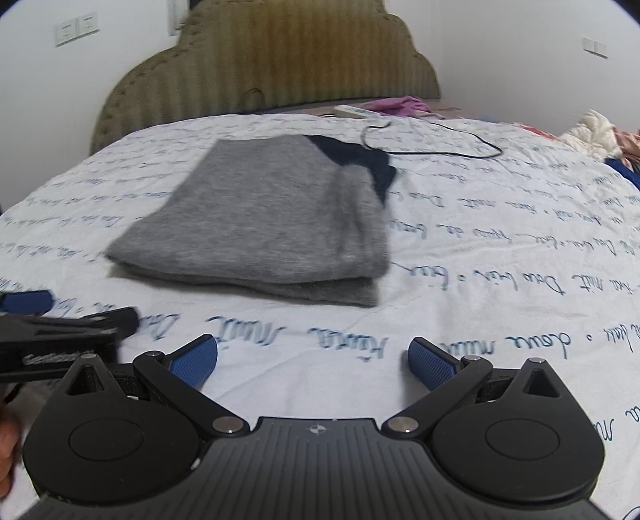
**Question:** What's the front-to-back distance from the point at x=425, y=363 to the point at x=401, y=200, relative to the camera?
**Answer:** About 175 millimetres

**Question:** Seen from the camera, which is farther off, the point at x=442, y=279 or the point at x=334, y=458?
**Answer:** The point at x=442, y=279

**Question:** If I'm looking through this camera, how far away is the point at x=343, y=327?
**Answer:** About 167 millimetres

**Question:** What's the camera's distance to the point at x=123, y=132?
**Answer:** About 801 millimetres

